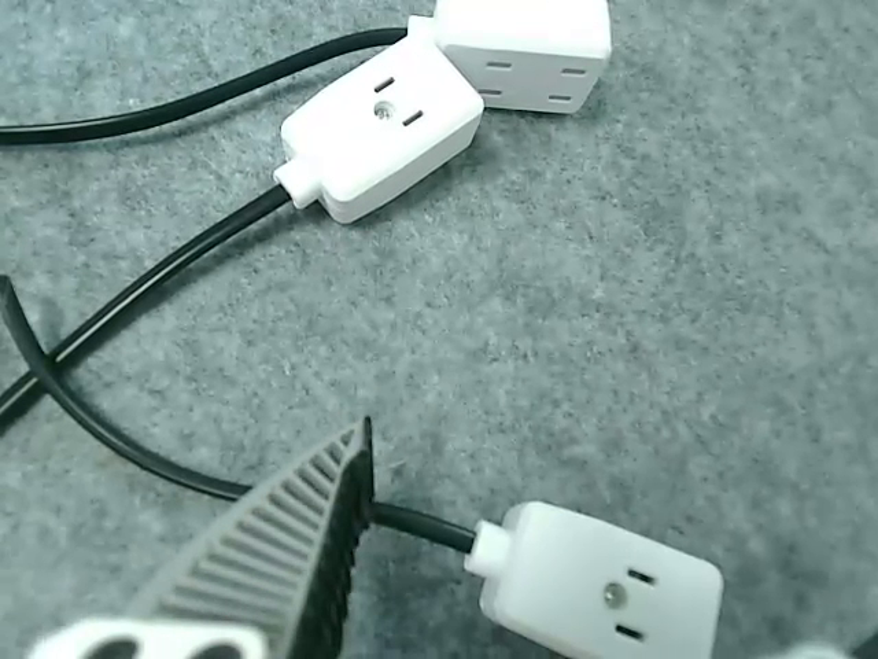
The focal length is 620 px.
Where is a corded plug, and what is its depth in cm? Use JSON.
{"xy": [578, 584], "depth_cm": 13.6}
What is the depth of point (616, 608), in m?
0.14
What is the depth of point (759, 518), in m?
0.17
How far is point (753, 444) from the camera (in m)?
0.18
